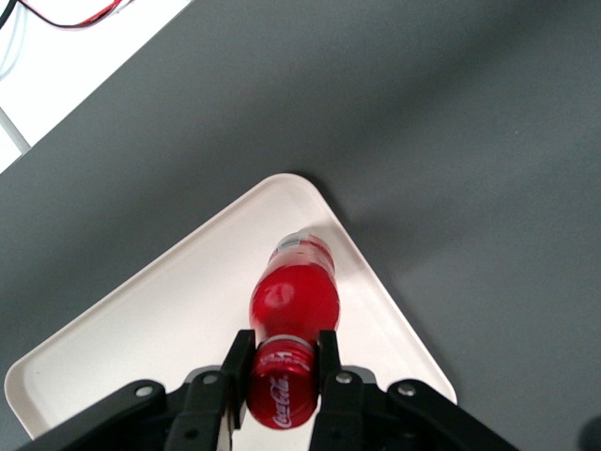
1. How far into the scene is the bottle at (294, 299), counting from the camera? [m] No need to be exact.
Roughly 0.17 meters from the viewpoint.
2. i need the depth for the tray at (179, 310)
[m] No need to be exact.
It's about 0.33 meters away.
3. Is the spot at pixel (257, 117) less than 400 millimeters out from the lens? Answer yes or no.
yes
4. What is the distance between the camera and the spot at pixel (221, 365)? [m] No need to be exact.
It's about 0.12 meters away.
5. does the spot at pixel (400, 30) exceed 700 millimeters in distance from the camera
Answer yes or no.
no
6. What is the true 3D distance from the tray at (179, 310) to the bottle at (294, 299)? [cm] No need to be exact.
~20 centimeters
